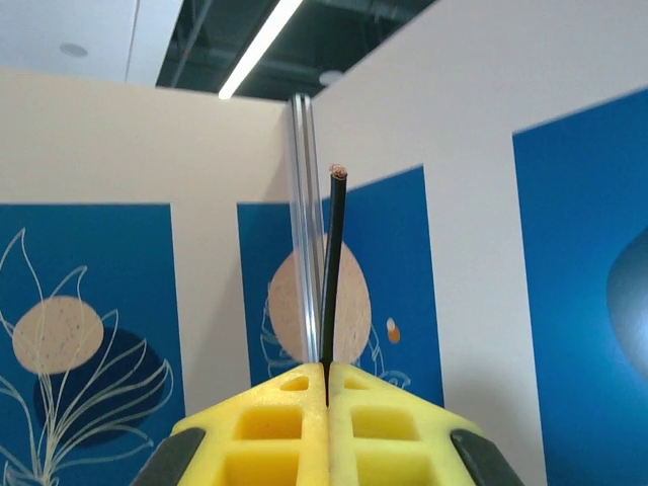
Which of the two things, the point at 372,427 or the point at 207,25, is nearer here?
the point at 372,427

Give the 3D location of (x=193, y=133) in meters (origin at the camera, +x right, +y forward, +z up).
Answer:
(-0.210, 0.650, 0.180)

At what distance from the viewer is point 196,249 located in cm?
63.6

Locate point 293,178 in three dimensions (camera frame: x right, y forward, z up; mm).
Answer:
(-52, 725, 117)

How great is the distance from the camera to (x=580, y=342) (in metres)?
0.348

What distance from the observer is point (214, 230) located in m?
0.653

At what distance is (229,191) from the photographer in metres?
0.672

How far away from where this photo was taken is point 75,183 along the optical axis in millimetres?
559

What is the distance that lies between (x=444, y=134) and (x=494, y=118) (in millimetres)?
66

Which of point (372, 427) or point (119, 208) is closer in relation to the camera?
point (372, 427)

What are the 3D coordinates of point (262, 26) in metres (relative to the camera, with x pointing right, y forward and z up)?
(-0.336, 2.243, 1.227)

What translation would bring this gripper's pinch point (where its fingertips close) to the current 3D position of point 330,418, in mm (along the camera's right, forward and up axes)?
(0, -26, 4)

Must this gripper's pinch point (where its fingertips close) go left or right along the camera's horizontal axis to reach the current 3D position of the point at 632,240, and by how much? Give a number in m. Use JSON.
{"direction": "right", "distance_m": 0.244}

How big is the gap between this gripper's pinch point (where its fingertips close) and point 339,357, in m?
0.613

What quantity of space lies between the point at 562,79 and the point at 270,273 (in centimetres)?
50.0

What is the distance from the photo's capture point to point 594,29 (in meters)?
0.330

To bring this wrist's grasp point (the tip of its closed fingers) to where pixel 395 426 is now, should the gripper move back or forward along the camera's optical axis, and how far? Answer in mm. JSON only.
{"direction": "back", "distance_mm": 21}

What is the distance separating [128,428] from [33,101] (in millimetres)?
477

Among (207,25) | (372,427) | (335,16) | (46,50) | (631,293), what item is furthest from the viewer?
(335,16)

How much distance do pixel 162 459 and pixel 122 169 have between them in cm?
61.7

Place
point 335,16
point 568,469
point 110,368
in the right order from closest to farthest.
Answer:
point 568,469 → point 110,368 → point 335,16

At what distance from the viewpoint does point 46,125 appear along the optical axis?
54.7cm

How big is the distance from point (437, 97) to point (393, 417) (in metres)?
0.472

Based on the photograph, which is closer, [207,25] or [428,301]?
[428,301]

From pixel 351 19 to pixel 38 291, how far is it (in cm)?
315.1

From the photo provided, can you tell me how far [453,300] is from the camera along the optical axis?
47.0cm

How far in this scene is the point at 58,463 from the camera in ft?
1.711
